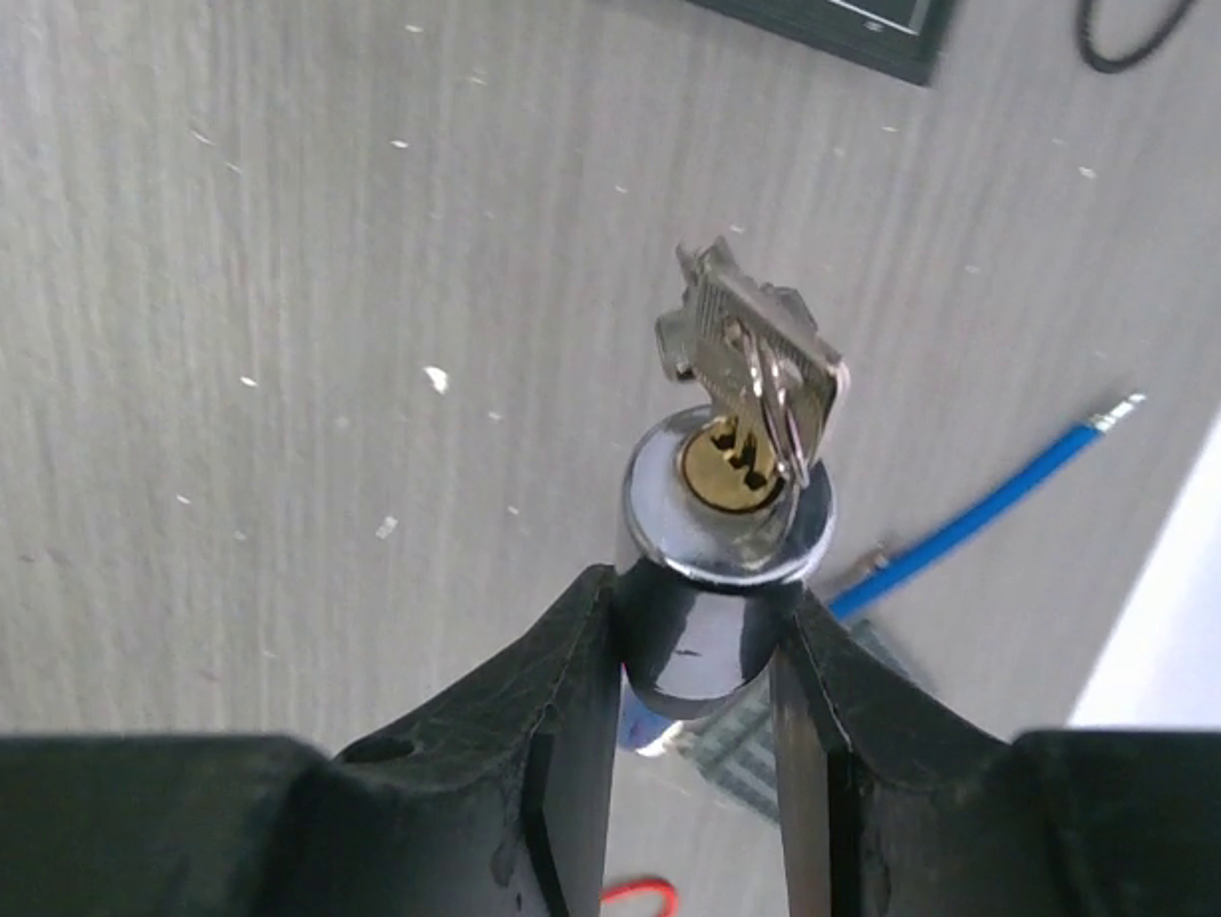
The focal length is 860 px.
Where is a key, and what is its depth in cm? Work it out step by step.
Location: (742, 347)
Opposite edges: (715, 405), (795, 293)
Span in pixels = √((795 - 715)² + (405 - 293)²) = 138 px
Real span ≈ 1.6 cm
Depth = focal length × real span / span in pixels = 860 × 1.6 / 138 = 10.0 cm
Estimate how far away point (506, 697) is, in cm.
8.5
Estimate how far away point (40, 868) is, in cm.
3.1
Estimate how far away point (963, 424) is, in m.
0.46
